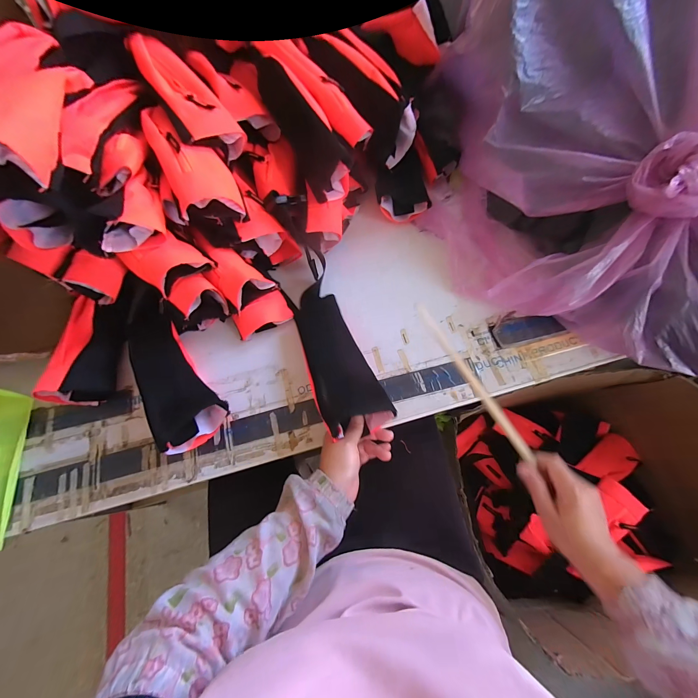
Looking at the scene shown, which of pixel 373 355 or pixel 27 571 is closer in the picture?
pixel 373 355

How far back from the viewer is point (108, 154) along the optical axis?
0.39 meters

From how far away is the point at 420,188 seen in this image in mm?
557

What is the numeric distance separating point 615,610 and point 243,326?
0.57 m

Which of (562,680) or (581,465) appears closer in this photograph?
(562,680)

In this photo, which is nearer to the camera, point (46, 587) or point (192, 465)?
point (192, 465)

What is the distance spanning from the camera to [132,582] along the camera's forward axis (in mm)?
1015

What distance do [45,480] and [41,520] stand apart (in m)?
0.05

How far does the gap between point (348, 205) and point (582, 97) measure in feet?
1.24

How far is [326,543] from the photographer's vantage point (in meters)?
0.35

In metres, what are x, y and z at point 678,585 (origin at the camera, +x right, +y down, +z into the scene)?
(0.842, 0.604, 0.762)

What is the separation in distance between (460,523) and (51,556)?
4.562 feet

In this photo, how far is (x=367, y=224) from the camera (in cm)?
55.9

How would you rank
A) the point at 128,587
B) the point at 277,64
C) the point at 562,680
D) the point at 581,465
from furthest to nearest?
1. the point at 128,587
2. the point at 581,465
3. the point at 562,680
4. the point at 277,64

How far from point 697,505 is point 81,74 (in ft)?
4.78

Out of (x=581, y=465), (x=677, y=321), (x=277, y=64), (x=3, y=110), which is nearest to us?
(x=3, y=110)

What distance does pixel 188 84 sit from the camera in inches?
17.06

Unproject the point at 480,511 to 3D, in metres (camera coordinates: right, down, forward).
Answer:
(0.393, 0.484, 0.889)

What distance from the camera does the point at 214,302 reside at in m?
0.46

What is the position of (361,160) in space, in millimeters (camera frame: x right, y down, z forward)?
(24, -357, 566)

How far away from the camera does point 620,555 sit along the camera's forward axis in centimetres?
33.0

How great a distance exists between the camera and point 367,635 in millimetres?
249

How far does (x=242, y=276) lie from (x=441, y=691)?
0.45 metres
